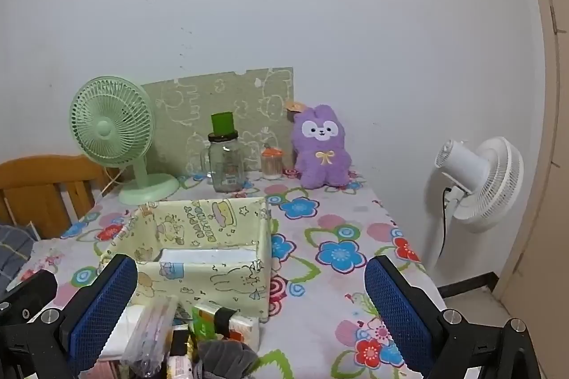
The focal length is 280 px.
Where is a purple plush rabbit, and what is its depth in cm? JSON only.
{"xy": [318, 133], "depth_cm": 63.8}
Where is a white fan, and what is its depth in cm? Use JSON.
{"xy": [486, 178], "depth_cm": 53.2}
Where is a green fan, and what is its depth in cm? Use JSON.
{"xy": [109, 111], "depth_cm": 51.4}
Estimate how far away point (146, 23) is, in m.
0.64
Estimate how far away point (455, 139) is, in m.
0.71
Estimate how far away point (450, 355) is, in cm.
4.3
